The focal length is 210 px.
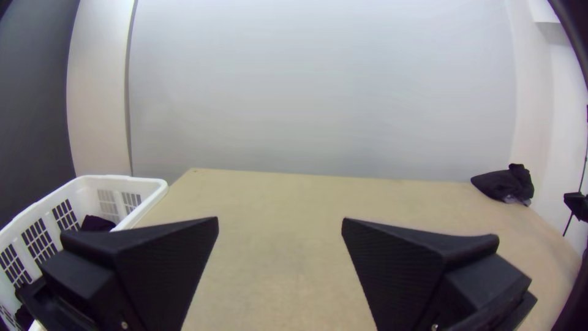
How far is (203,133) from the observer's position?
2.236 ft

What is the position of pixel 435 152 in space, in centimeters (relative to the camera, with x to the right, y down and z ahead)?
(60.0, -6.7, 64.9)

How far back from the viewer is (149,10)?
520 millimetres

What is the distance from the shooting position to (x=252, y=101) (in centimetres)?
63.6

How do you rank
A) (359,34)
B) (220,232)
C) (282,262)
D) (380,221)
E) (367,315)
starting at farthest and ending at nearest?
(359,34)
(380,221)
(220,232)
(282,262)
(367,315)

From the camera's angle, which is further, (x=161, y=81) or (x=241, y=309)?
(x=161, y=81)

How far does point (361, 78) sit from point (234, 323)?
0.680 metres

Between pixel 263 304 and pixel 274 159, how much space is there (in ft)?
1.778

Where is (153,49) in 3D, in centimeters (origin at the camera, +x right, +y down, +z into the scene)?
(-46.1, -43.9, 58.3)

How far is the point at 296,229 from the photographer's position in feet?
0.993

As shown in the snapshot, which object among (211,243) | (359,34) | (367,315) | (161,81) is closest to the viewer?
(211,243)

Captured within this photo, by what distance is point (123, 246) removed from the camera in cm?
4.2

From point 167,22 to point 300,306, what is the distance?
34.23 inches

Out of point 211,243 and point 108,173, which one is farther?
point 108,173

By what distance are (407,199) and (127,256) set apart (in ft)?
1.568

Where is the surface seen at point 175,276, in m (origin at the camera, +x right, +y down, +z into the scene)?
(-0.037, 0.038, 0.063)

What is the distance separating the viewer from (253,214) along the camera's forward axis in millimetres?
334

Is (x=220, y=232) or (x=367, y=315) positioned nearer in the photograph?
(x=367, y=315)

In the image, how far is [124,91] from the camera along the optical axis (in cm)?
64.1

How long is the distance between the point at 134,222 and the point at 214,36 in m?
0.594

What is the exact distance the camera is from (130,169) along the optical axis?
0.755 m

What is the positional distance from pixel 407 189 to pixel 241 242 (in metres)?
0.408

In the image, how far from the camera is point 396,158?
669 millimetres
